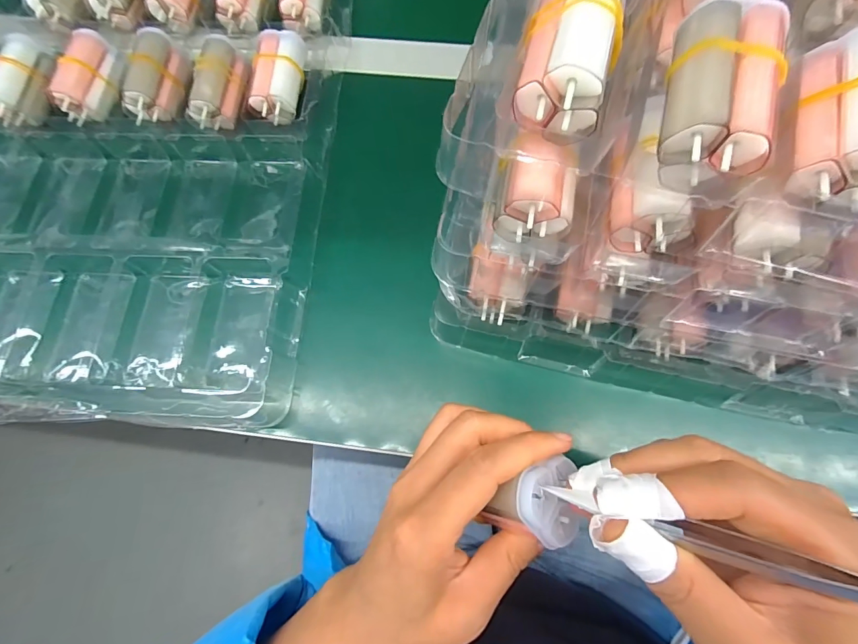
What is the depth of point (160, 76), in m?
0.288
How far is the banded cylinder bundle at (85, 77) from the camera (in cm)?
30.3
